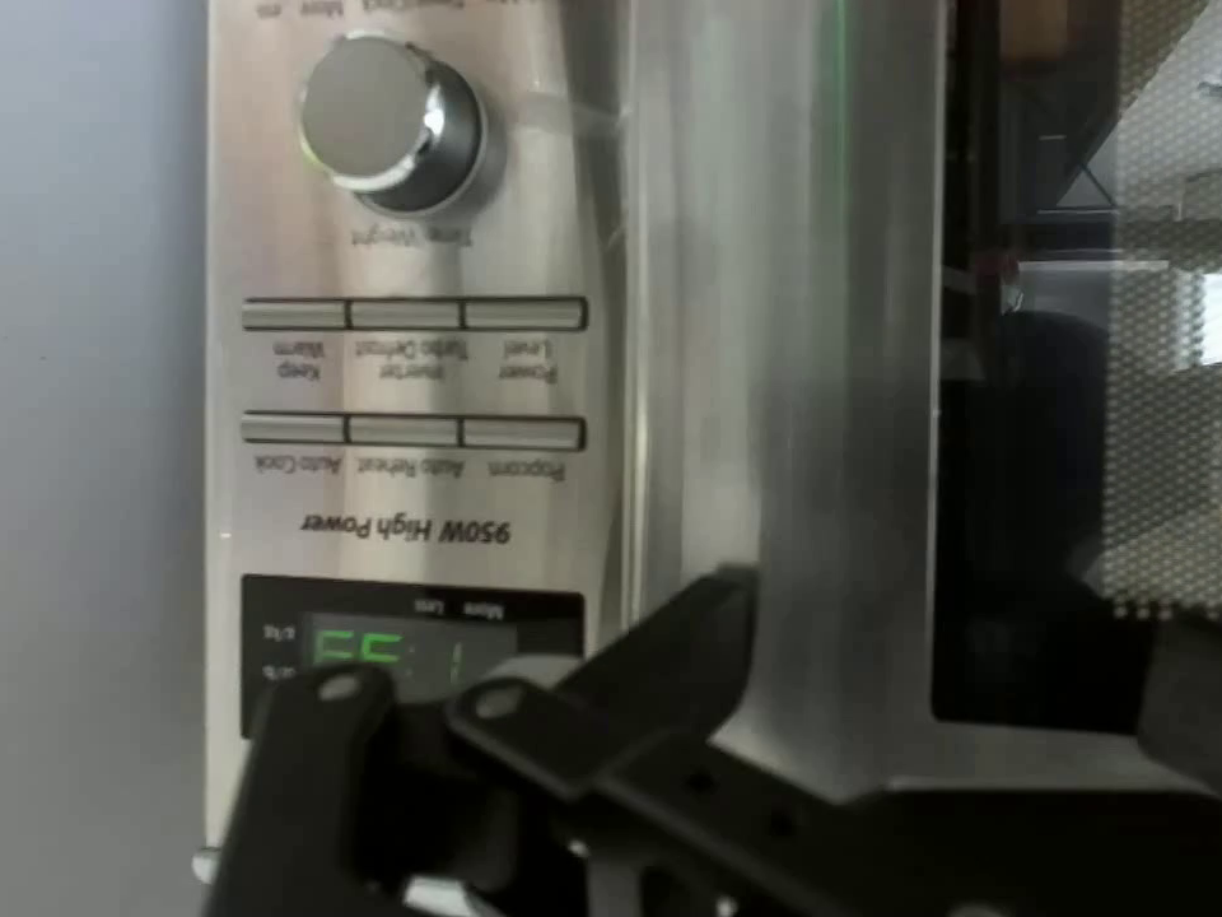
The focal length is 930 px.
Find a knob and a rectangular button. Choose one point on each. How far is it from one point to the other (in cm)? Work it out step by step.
Knob: pixel (393, 116), depth ≈ 15.1 cm
Rectangular button: pixel (490, 434), depth ≈ 16.2 cm
Difference across the image ≈ 5.3 cm
Depth difference = 16.2 - 15.1 = 1.1 cm
Straight-line distance = sqrt(difference across the image^2 + depth difference^2) = sqrt(5.3^2 + 1.1^2) = 5.4 cm
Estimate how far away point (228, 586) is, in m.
0.175
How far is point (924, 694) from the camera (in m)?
0.152
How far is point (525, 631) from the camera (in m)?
0.163
